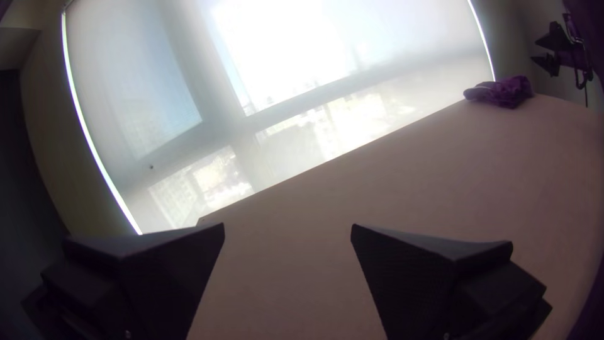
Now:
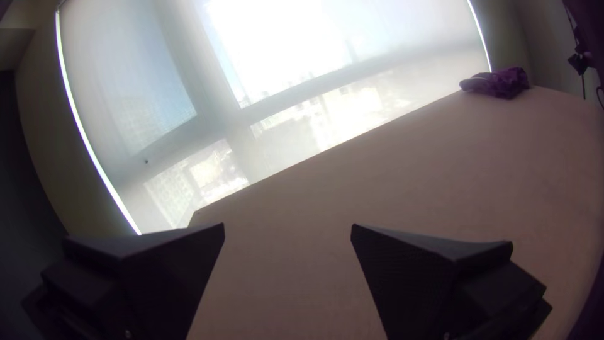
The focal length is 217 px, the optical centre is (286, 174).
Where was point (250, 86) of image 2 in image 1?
[254, 93]
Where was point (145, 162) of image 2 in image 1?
[150, 167]
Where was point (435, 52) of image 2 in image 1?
[438, 59]
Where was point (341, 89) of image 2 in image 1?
[346, 96]
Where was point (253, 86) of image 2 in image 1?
[258, 93]
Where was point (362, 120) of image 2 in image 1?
[366, 128]
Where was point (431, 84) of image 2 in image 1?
[435, 91]
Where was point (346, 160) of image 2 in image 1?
[350, 169]
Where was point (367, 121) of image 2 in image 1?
[371, 128]
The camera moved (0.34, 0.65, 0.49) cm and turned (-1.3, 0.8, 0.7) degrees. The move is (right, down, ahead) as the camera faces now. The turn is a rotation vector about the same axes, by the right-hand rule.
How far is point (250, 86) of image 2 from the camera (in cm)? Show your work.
In image 1: (254, 93)
Lens distortion: too large to triangulate
Depth ≈ 61.2 cm
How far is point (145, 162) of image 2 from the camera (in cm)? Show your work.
In image 1: (150, 167)
Lens distortion: too large to triangulate
Depth ≈ 63.0 cm
